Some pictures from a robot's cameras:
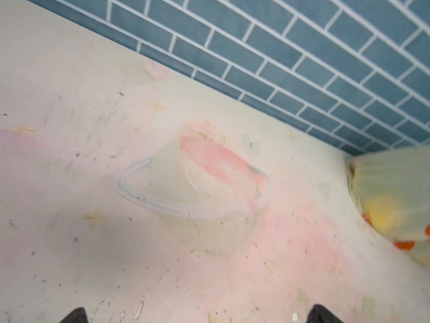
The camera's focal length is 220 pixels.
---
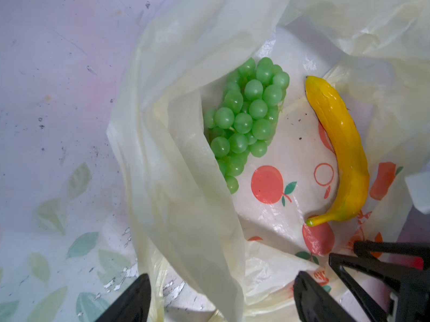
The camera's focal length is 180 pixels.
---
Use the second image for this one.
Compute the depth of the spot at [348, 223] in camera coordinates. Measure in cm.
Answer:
20.7
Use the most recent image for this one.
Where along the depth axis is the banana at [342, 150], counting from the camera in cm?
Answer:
20.8
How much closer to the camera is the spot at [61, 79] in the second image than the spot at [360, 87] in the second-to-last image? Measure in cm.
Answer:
38.4
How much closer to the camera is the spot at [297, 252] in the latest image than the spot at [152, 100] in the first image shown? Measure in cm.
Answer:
19.3
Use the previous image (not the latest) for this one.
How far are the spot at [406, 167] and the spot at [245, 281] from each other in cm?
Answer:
45.2
